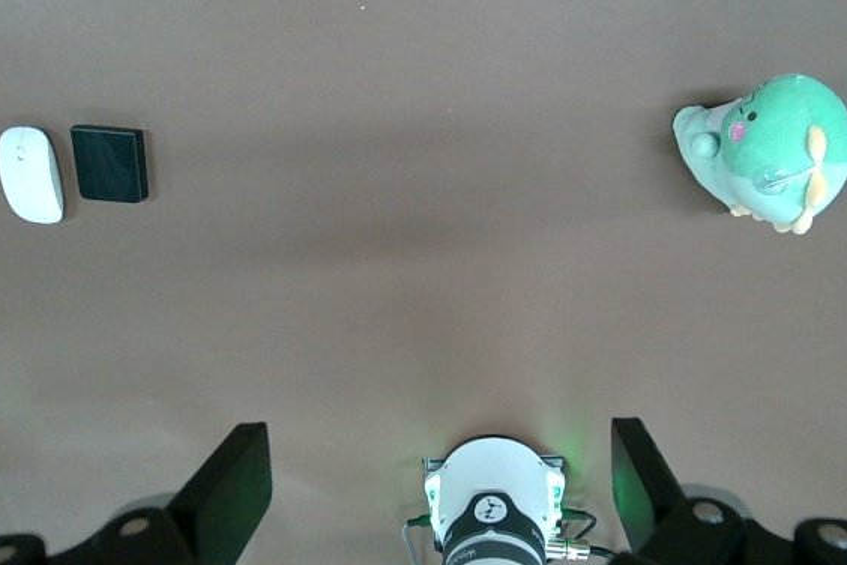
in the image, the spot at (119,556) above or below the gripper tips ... Below.
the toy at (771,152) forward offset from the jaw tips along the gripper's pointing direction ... 12 inches.
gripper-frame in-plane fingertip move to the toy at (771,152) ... 10 inches right / 3 inches up.
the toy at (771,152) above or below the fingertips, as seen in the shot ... Above.
